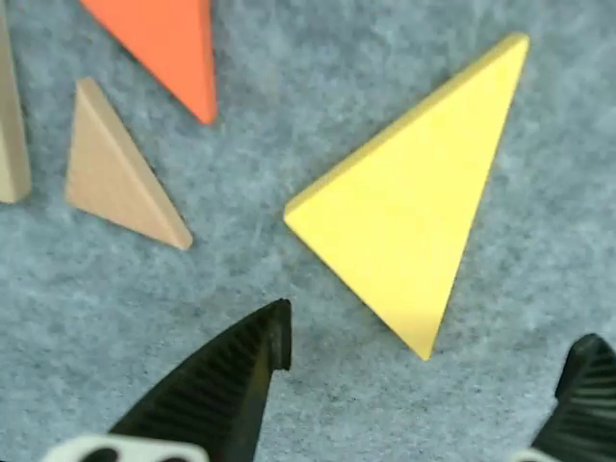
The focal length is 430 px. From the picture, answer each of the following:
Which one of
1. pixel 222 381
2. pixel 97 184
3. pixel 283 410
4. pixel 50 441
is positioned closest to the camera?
pixel 222 381

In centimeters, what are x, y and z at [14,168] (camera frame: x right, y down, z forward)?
(-8.0, -1.6, 11.4)

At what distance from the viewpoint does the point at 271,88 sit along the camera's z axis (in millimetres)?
103

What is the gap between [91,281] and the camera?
14.3 centimetres

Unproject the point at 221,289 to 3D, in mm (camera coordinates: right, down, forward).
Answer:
(-31, 19, 140)

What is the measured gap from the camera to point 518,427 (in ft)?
0.544

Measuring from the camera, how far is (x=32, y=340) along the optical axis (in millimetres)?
162

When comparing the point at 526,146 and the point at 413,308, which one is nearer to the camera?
the point at 526,146

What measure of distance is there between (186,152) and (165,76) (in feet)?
0.077

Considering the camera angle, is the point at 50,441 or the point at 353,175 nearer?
the point at 353,175

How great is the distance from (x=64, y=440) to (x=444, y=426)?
170 mm

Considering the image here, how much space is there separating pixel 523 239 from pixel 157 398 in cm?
9.8

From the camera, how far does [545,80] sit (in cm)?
9.7

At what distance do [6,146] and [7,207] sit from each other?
0.029m

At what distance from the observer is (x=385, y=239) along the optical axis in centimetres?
11.3

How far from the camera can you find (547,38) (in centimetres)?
9.3

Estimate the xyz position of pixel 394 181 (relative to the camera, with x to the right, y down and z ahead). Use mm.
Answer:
(18, -12, 104)

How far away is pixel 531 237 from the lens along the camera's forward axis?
118 mm

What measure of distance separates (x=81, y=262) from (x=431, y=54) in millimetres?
120

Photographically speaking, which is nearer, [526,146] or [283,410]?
[526,146]

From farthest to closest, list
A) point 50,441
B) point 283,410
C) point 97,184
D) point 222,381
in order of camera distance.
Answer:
point 50,441
point 283,410
point 97,184
point 222,381

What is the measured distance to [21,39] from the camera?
10.3cm

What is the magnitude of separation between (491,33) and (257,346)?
8.7 centimetres
